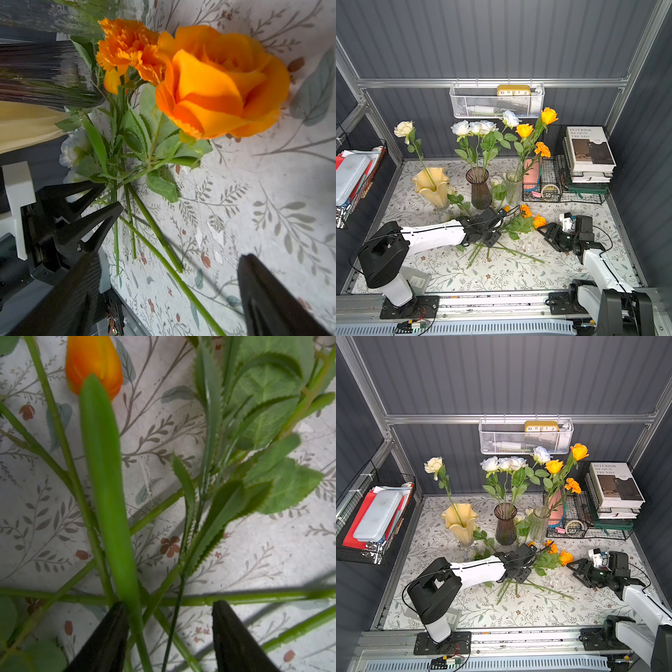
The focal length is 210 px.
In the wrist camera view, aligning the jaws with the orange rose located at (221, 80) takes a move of 2 centimetres to the right and 7 centimetres up.
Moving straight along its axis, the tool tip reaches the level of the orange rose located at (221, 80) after 3 centimetres.
